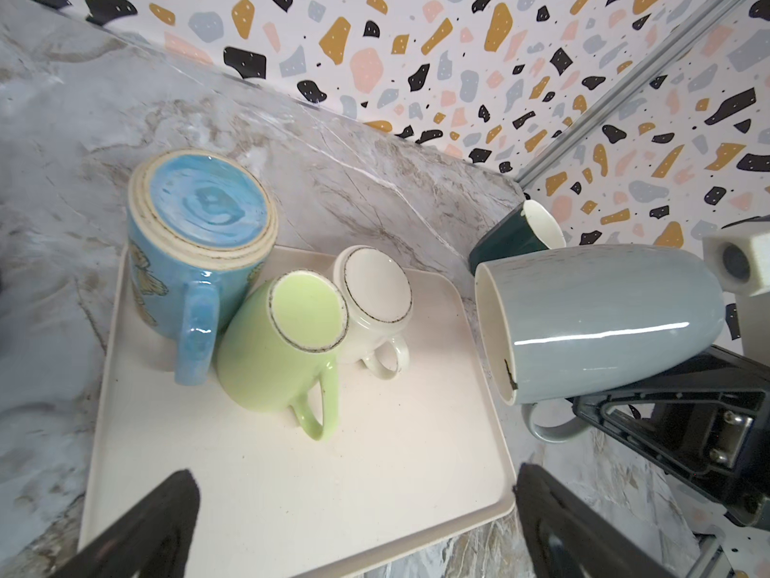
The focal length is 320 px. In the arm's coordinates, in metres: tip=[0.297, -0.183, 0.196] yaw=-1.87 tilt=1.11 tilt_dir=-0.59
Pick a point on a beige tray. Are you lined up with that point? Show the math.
Beige tray: pixel (311, 508)
Where the gripper would land if lowered straight down: (232, 504)
Error right in the image ~ 0.060 m
Error up in the image ~ -0.002 m
Image right, in the arm's axes = (cos(yaw), sin(yaw)) = (cos(-1.87), sin(-1.87)) = (-0.295, -0.956)
Image up, in the arm's axes = (-sin(yaw), cos(yaw)) = (0.956, -0.295)
Move = error right * image right + error up * image up = 0.060 * (-0.295, -0.956) + (-0.002) * (0.956, -0.295) = (-0.020, -0.057) m
New position = tip + move = (0.297, -0.183) + (-0.020, -0.057) = (0.277, -0.240) m
Distance to move = sqrt((-0.020)**2 + (-0.057)**2) = 0.060 m
Lined up (within 0.02 m)? 0.060 >= 0.02, so no
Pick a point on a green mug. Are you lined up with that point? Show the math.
Green mug: pixel (288, 326)
Where the gripper would land if lowered straight down: (232, 504)
Error right in the image ~ -0.004 m
Error up in the image ~ 0.085 m
Image right, in the arm's axes = (cos(yaw), sin(yaw)) = (cos(-1.87), sin(-1.87)) = (-0.295, -0.956)
Image up, in the arm's axes = (-sin(yaw), cos(yaw)) = (0.956, -0.295)
Move = error right * image right + error up * image up = -0.004 * (-0.295, -0.956) + 0.085 * (0.956, -0.295) = (0.082, -0.021) m
New position = tip + move = (0.297, -0.183) + (0.082, -0.021) = (0.379, -0.204) m
Distance to move = sqrt(0.082**2 + (-0.021)**2) = 0.085 m
Lined up (within 0.02 m)? 0.085 >= 0.02, so no
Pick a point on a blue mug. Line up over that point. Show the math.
Blue mug: pixel (202, 221)
Where the gripper would land if lowered straight down: (232, 504)
Error right in the image ~ -0.064 m
Error up in the image ~ 0.125 m
Image right, in the arm's axes = (cos(yaw), sin(yaw)) = (cos(-1.87), sin(-1.87)) = (-0.295, -0.956)
Image up, in the arm's axes = (-sin(yaw), cos(yaw)) = (0.956, -0.295)
Move = error right * image right + error up * image up = -0.064 * (-0.295, -0.956) + 0.125 * (0.956, -0.295) = (0.138, 0.024) m
New position = tip + move = (0.297, -0.183) + (0.138, 0.024) = (0.435, -0.159) m
Distance to move = sqrt(0.138**2 + 0.024**2) = 0.140 m
Lined up already (within 0.02 m)? 0.140 >= 0.02, so no
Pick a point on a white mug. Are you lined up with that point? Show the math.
White mug: pixel (369, 278)
Where the gripper would land if lowered straight down: (232, 504)
Error right in the image ~ 0.066 m
Error up in the image ~ 0.154 m
Image right, in the arm's axes = (cos(yaw), sin(yaw)) = (cos(-1.87), sin(-1.87)) = (-0.295, -0.956)
Image up, in the arm's axes = (-sin(yaw), cos(yaw)) = (0.956, -0.295)
Move = error right * image right + error up * image up = 0.066 * (-0.295, -0.956) + 0.154 * (0.956, -0.295) = (0.128, -0.109) m
New position = tip + move = (0.297, -0.183) + (0.128, -0.109) = (0.425, -0.292) m
Distance to move = sqrt(0.128**2 + (-0.109)**2) = 0.168 m
Lined up (within 0.02 m)? 0.168 >= 0.02, so no
